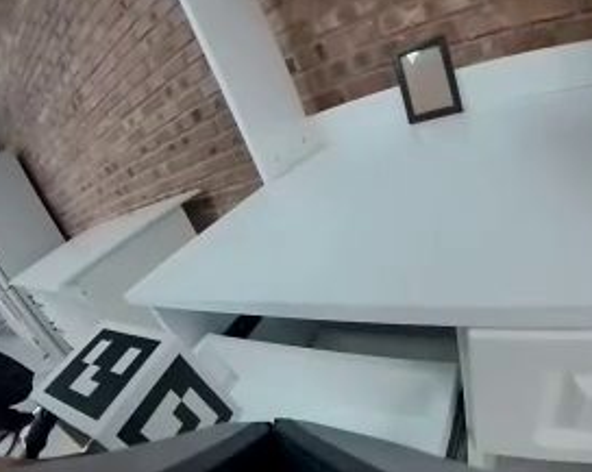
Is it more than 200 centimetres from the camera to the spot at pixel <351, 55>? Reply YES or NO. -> NO
